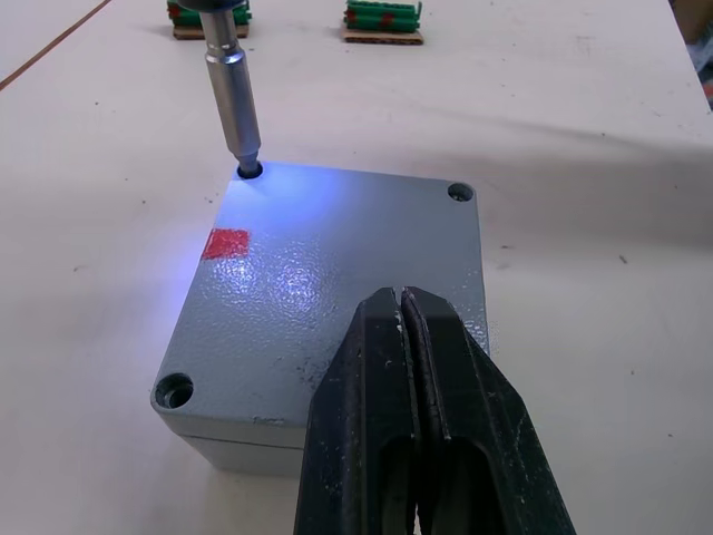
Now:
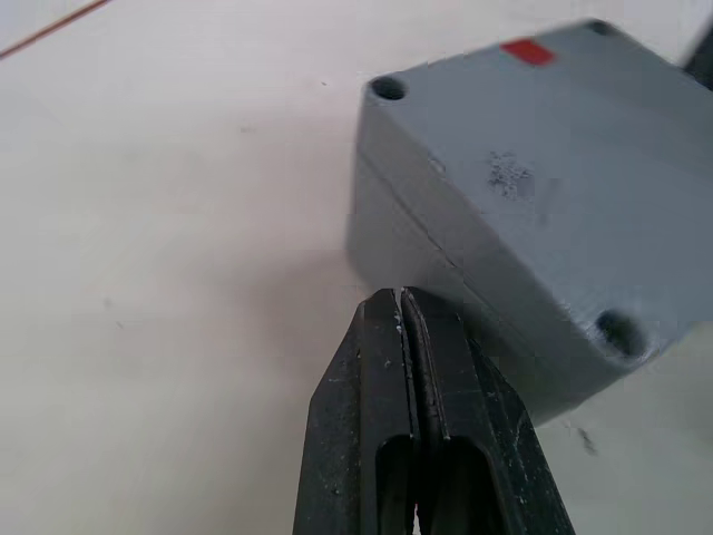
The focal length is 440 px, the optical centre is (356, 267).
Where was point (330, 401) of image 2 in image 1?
on the gripper
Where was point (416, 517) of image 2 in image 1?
on the gripper
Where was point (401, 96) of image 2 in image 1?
moved
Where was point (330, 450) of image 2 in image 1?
on the gripper
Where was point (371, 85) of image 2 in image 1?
moved
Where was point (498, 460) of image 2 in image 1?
on the gripper
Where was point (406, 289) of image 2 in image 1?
on the gripper
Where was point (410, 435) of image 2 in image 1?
on the gripper
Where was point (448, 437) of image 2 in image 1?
on the gripper
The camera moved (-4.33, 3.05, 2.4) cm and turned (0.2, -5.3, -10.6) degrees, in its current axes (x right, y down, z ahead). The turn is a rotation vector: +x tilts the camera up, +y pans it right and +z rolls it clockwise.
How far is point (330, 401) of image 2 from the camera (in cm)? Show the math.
Match in image 1: it moves with the camera, so can't triangulate
Estimated depth ≈ 6.5 cm
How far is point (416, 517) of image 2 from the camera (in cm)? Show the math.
Match in image 1: it moves with the camera, so can't triangulate
Estimated depth ≈ 6.6 cm
